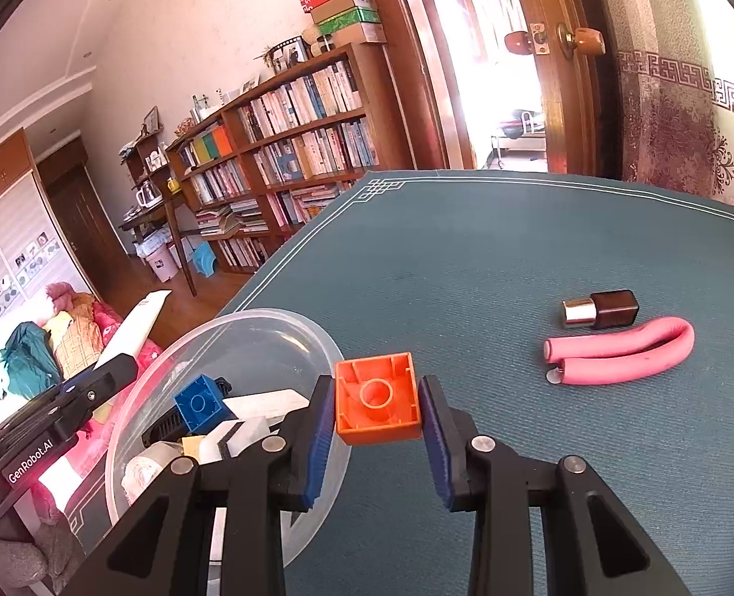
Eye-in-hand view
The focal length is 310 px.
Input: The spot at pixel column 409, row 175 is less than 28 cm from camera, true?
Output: no
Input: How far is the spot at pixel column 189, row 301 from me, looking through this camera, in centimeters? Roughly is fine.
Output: around 201 cm
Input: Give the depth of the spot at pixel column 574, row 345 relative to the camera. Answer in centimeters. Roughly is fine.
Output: around 15 cm
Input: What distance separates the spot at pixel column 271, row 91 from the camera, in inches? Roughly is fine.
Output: around 44 in
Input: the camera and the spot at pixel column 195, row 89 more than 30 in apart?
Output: yes
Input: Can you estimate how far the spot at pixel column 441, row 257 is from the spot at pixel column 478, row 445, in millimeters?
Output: around 230 mm
